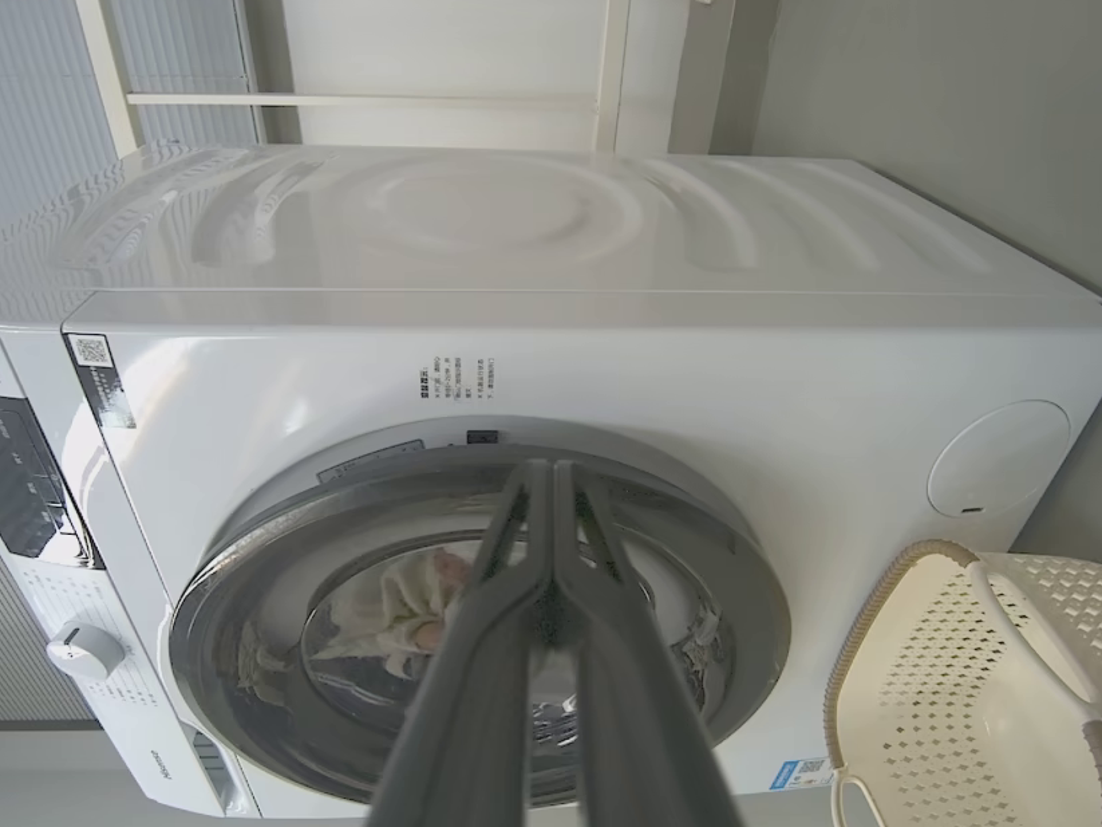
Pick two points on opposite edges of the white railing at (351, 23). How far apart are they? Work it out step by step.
True size ≈ 79.0 cm
Edge pixels: (82, 23), (627, 23)
Size in pixels = 627 - 82 = 545 px
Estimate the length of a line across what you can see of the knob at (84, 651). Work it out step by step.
True size ≈ 4.9 cm
Edge pixels: (59, 633), (110, 671)
Size in pixels = √((110 - 59)² + (671 - 633)²) = 64 px
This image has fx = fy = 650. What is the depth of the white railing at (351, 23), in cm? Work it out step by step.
Depth = focal length × true size / size in pixels = 650 × 79.0 / 545 = 94.2 cm
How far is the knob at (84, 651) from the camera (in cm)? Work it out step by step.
Depth = focal length × true size / size in pixels = 650 × 4.9 / 64 = 49.8 cm
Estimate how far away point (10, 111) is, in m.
0.999
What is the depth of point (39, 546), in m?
0.448
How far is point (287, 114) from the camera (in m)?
1.078
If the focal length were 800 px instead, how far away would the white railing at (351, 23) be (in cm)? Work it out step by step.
Depth = focal length × true size / size in pixels = 800 × 79.0 / 545 = 116.0 cm
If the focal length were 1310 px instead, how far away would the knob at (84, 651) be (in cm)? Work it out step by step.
Depth = focal length × true size / size in pixels = 1310 × 4.9 / 64 = 100.3 cm
